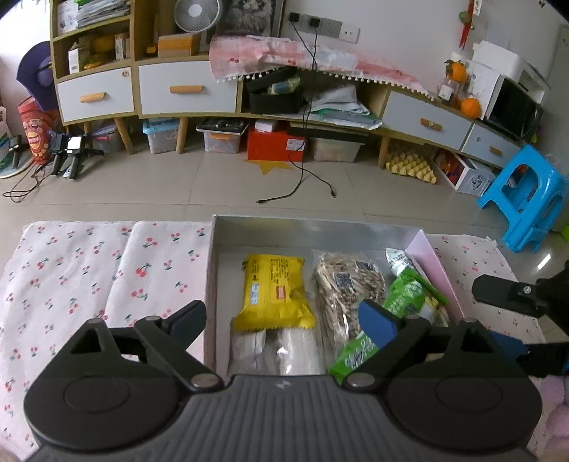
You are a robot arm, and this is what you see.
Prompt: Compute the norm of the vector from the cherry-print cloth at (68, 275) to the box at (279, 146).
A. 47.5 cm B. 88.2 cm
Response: B

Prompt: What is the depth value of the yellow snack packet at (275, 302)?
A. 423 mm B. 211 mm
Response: B

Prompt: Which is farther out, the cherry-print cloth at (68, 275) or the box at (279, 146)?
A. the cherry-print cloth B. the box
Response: B

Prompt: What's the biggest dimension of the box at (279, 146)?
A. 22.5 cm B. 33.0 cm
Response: A

